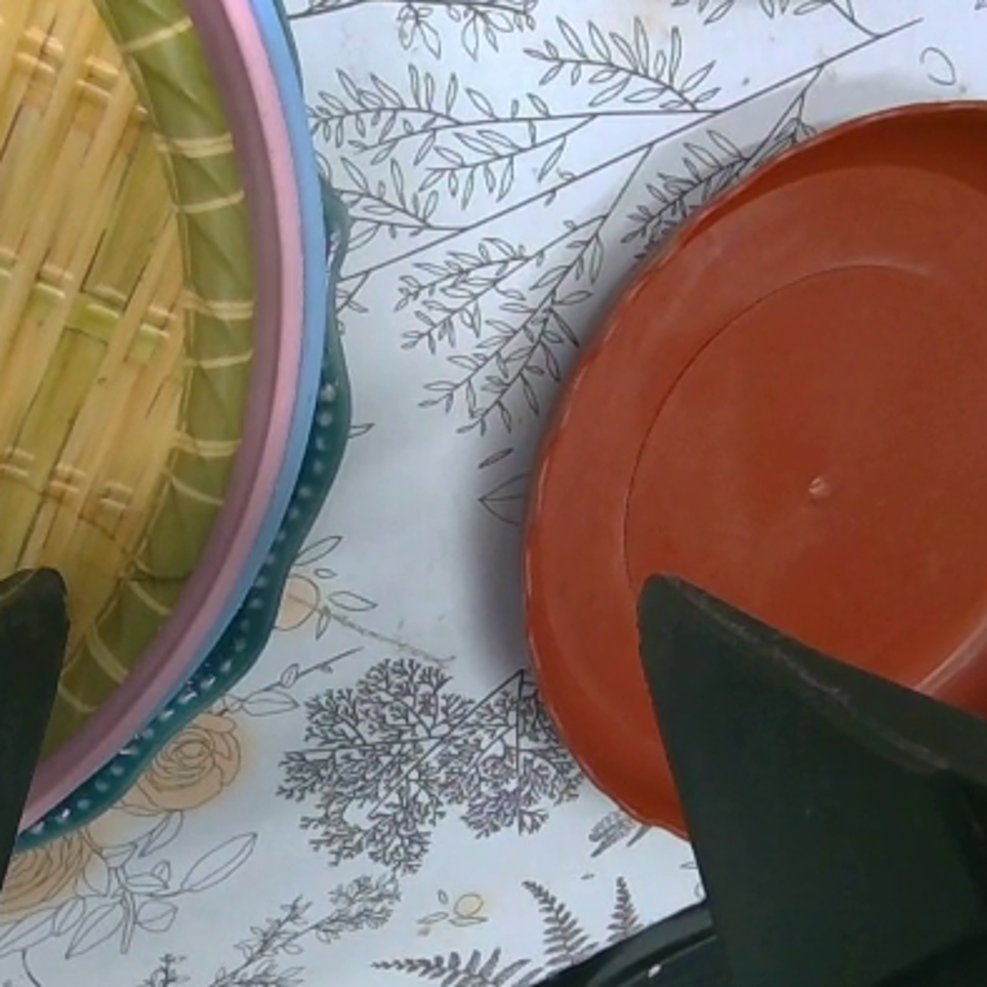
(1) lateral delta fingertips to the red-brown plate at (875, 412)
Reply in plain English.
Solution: I need to move sideways to line up with the red-brown plate at (875, 412), and the move is 0.12 meters right.
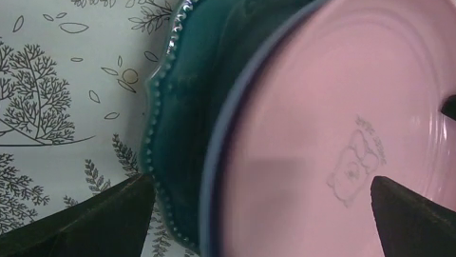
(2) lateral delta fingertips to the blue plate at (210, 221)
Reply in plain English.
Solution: I need to move sideways to line up with the blue plate at (210, 221), and the move is 0.02 meters left.
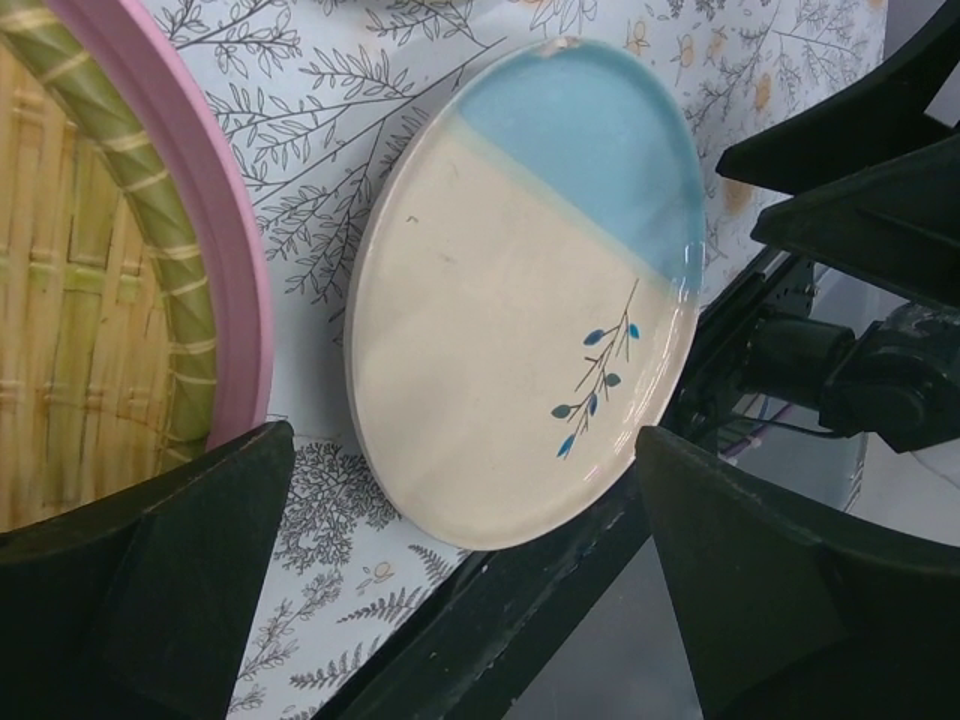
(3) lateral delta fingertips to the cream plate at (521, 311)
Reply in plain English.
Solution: I need to move sideways to line up with the cream plate at (521, 311), and the move is 0.02 meters right.
